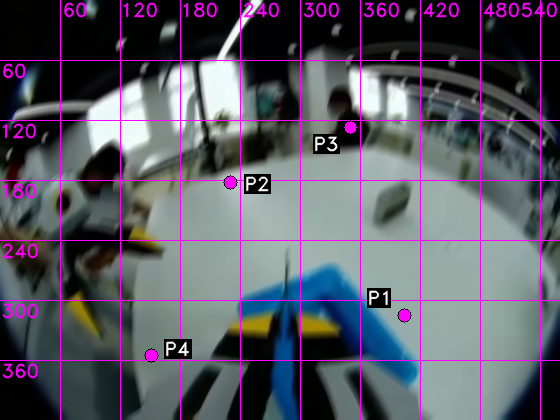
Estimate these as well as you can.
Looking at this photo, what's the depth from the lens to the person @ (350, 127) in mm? 1396 millimetres.
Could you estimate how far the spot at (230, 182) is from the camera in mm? 594 millimetres.
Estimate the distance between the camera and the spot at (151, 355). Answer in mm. 155 millimetres.
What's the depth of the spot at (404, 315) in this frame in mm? 193 millimetres.
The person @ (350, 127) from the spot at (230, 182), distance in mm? 1317 millimetres.
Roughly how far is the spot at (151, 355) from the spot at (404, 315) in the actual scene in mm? 352 millimetres.
